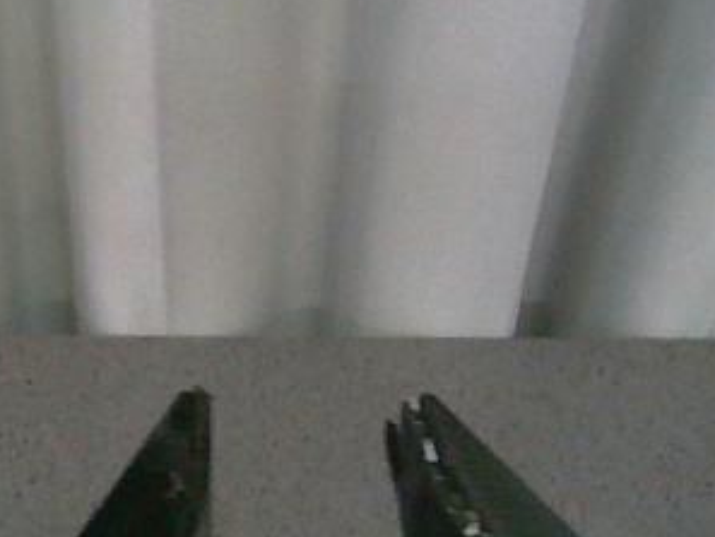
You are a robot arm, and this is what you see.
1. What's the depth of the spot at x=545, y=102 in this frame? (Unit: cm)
around 48.6 cm
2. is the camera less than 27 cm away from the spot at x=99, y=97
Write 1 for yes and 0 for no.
0
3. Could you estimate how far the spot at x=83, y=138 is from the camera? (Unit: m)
around 0.485 m
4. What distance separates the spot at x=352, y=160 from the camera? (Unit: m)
around 0.538 m
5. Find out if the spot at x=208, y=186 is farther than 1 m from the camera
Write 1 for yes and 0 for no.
0
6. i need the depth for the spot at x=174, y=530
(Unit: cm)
around 7.6 cm
